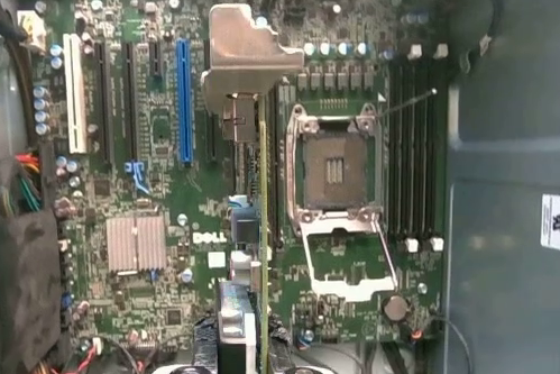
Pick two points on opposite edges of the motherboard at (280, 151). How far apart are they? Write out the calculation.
Real span ≈ 30.5 cm
Edge pixels: (55, 168), (445, 140)
Apparent span = sqrt((445 - 55)^2 + (168 - 140)^2) = 391 px
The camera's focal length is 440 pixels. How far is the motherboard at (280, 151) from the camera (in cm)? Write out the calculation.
Depth = focal length * real span / apparent span = 440 * 30.5 / 391 = 34.3 cm
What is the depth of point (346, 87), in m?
0.341
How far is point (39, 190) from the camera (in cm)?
31.9
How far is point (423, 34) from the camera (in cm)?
33.8
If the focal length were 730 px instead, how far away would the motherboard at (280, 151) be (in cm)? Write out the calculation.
Depth = focal length * real span / apparent span = 730 * 30.5 / 391 = 56.9 cm
